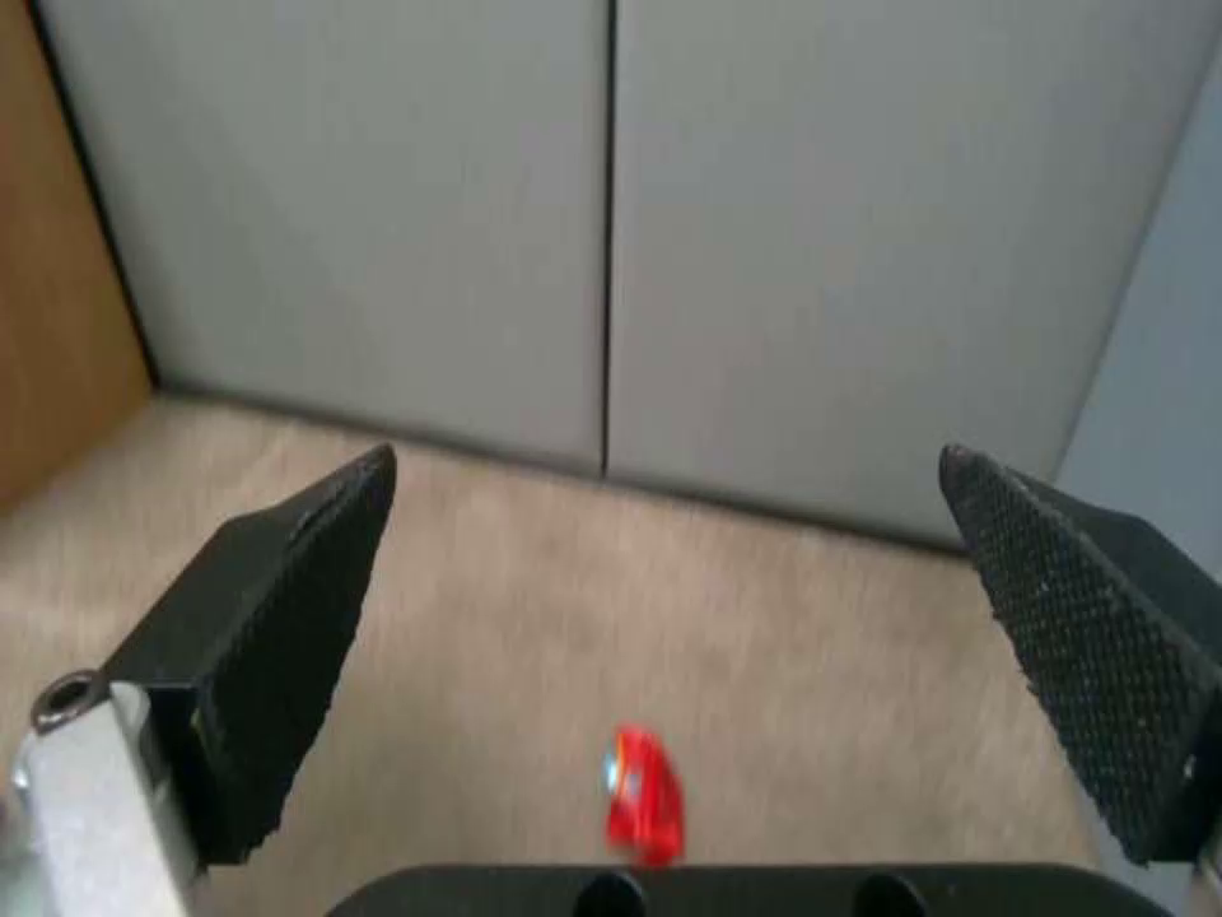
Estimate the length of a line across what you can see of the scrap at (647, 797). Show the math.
Real size ≈ 5.1 cm
Edges: (610, 797), (684, 797)
Size in the image = 684 − 610 = 74 px
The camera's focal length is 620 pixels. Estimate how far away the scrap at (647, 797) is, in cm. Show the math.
Distance from the camera = focal length × real size ÷ size in the image = 620 × 5.1 ÷ 74 = 42.7 cm
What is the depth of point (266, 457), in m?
0.663
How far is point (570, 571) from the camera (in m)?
0.564
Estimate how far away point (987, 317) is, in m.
0.476
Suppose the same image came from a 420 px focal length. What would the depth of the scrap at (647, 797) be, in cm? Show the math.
Distance from the camera = focal length × real size ÷ size in the image = 420 × 5.1 ÷ 74 = 28.9 cm
